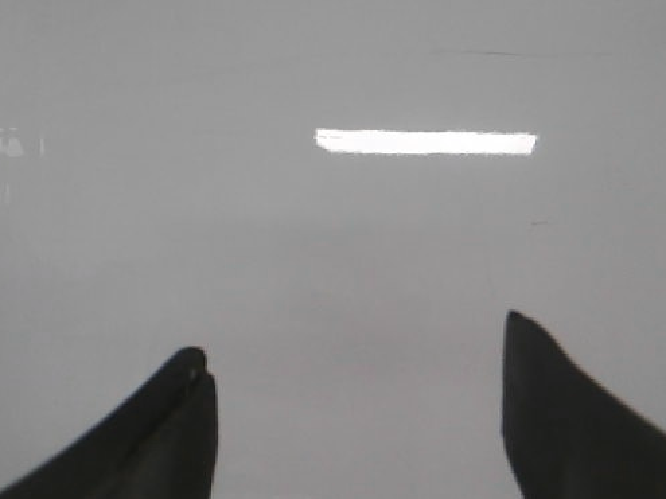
The surface at (70, 198) sits deeper in the scene than the surface at (108, 435), by 12.4 in.
The camera is separated from the surface at (416, 413) by 15.9 in.
Looking through the camera, the surface at (226, 90) is about 15.3 in away.
Measured from the camera, the surface at (320, 273) is 15.6 in away.
The distance between the lens and the surface at (152, 272) is 15.9 in.
